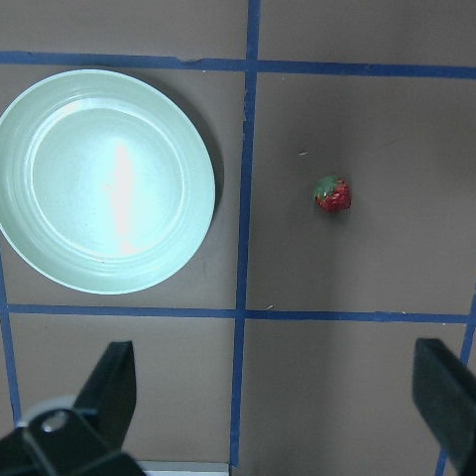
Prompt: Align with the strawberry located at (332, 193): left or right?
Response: right

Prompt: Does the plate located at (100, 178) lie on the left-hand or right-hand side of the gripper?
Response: left

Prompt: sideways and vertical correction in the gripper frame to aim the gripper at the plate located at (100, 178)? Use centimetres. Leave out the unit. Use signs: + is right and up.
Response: [-14.4, 3.6]

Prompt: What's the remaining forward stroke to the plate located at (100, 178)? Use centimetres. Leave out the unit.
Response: 27.3

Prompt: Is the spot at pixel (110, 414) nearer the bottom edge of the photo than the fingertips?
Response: yes

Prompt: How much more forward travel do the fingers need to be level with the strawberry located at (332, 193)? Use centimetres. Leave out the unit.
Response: 26.3

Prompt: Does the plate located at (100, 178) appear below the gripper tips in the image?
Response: no

